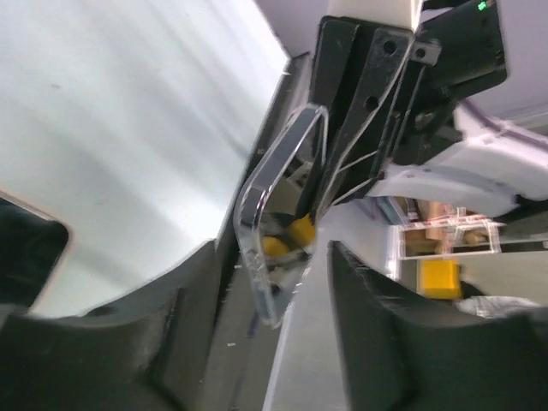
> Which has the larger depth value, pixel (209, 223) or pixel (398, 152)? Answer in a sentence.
Pixel (209, 223) is further away.
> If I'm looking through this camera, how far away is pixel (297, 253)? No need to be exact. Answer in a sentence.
I'd estimate 20 cm.
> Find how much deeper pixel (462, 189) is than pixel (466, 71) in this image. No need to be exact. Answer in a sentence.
The gap is 18 cm.
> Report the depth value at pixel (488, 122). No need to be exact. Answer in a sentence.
It's 36 cm away.
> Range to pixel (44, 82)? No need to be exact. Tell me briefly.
Estimated at 27 cm.
